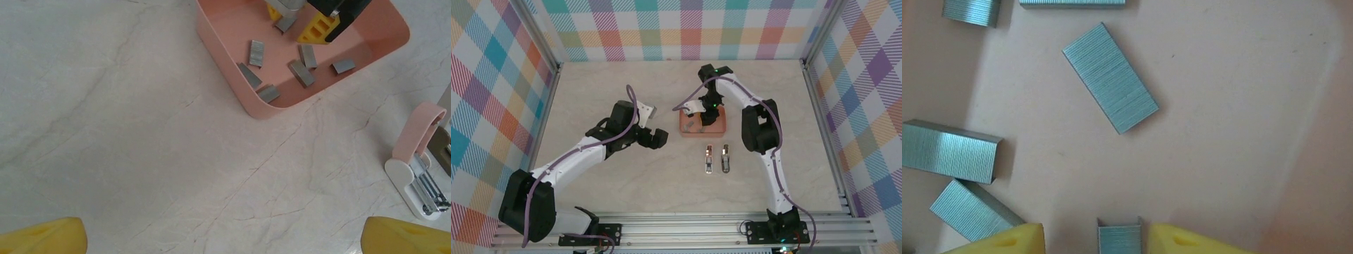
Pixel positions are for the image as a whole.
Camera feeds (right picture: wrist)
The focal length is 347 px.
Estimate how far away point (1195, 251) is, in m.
0.072
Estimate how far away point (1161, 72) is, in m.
0.093
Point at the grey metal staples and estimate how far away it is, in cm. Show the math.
Pixel: (1111, 76)
Endpoints: (1082, 36), (1139, 122)
Apparent size = sqrt((1139 - 1082)^2 + (122 - 36)^2) = 103 px
Physical size: about 2.6 cm
Distance from the camera = focal length * physical size / apparent size = 347 * 2.6 / 103 = 8.8 cm
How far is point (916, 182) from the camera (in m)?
0.101
